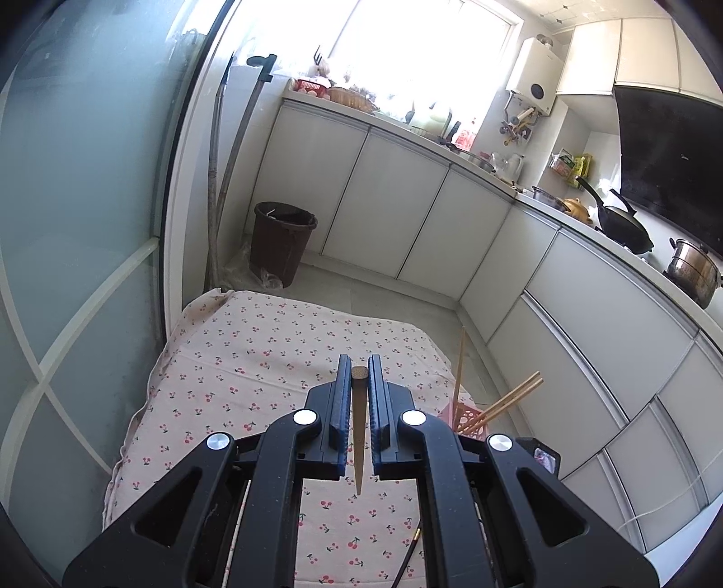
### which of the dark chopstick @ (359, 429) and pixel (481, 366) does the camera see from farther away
Pixel (481, 366)

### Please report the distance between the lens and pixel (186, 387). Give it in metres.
Roughly 0.34 meters

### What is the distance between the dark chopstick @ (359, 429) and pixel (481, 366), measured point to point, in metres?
Roughly 1.25 meters

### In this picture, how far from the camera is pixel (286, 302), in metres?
Roughly 0.61 meters

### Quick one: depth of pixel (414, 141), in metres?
Roughly 1.05 meters

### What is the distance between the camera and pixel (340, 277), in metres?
Roughly 1.40 meters

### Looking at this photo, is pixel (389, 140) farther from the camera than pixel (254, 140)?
Yes

